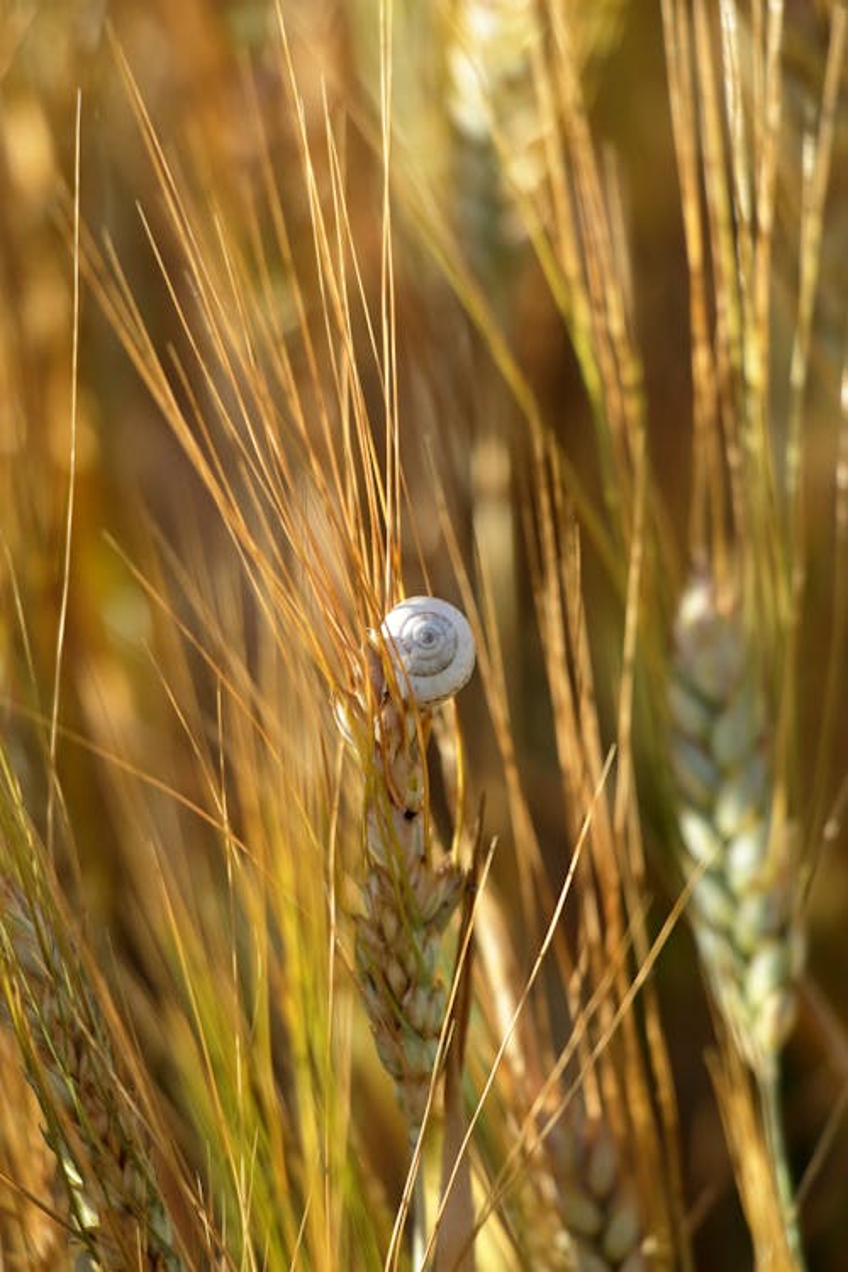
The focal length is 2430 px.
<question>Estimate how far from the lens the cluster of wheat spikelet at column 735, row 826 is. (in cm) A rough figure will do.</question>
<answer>I'd say 37 cm.</answer>
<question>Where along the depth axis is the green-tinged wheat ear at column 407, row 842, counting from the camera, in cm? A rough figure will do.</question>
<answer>28 cm from the camera.</answer>
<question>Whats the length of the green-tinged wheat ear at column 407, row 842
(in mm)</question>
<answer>Somewhere around 61 mm.</answer>
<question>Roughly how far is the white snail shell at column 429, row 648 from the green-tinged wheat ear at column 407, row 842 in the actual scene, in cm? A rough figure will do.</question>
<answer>I get 3 cm.</answer>
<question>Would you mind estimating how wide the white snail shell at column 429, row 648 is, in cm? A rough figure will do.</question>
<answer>I'd say 1 cm.</answer>
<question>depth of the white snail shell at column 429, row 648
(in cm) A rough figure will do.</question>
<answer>The white snail shell at column 429, row 648 sits about 26 cm away.</answer>
